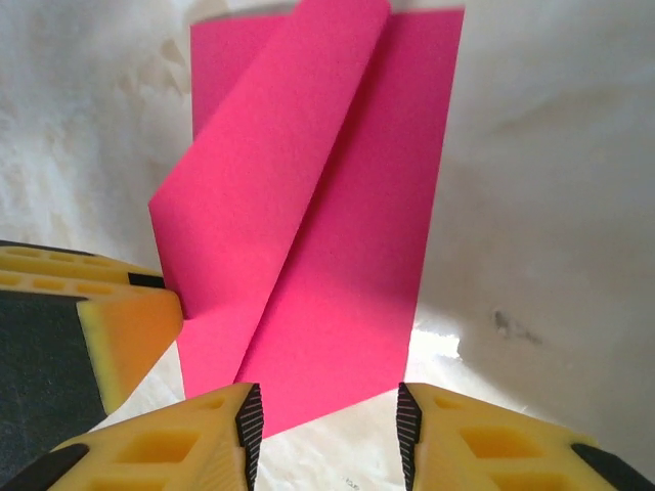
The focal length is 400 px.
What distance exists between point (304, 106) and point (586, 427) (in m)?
0.103

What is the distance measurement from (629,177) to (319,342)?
0.305ft

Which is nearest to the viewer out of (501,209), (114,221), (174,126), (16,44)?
(501,209)

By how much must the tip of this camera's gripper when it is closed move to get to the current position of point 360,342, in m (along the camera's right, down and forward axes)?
(0.009, -0.008, 0.028)

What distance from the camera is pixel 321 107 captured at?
0.353 ft

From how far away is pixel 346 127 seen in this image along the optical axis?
0.107m

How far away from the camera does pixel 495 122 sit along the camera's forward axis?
0.085 metres

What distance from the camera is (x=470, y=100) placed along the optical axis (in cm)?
8.7

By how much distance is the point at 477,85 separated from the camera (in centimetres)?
8.5

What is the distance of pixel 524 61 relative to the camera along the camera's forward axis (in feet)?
0.259

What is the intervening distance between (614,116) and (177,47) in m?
0.136

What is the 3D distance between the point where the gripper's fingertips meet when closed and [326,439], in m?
0.057

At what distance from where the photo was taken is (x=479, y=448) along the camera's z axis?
0.071 metres

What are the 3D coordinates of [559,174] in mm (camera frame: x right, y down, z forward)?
(46, -15, 80)

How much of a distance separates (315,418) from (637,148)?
121 mm

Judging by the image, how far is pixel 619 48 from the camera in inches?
2.75

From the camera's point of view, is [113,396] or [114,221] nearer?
[113,396]

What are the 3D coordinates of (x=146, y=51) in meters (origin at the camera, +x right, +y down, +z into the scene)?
(-0.070, -0.077, 0.154)

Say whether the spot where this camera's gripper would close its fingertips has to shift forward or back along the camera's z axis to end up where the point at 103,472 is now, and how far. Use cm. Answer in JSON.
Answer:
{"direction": "back", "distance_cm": 3.6}

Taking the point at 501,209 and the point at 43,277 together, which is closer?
the point at 501,209

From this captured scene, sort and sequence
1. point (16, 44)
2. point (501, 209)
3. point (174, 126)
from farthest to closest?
point (16, 44) → point (174, 126) → point (501, 209)

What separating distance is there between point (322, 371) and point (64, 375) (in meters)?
0.075

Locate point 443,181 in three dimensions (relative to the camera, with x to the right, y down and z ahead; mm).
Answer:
(27, -16, 95)

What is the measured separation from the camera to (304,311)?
0.432ft

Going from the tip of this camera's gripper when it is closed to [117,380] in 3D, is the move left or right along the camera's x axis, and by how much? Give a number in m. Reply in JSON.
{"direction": "left", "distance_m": 0.061}

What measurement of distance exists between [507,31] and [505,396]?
0.268ft
